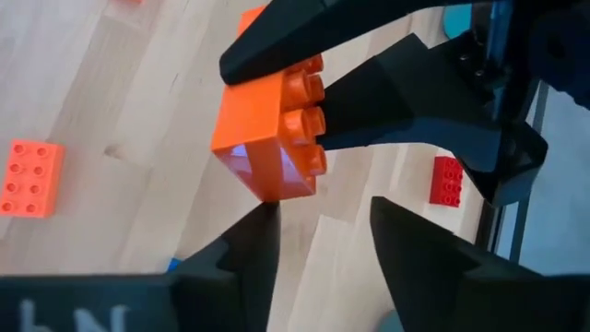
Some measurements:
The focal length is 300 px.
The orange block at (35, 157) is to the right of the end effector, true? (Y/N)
N.
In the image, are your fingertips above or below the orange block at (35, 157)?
In the image, the fingertips are below the orange block at (35, 157).
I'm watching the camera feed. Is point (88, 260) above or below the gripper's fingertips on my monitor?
In the frame, point (88, 260) is below the gripper's fingertips.
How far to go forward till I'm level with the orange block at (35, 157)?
The orange block at (35, 157) is 14.4 cm ahead.
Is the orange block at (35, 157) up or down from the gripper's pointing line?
Move the gripper down.
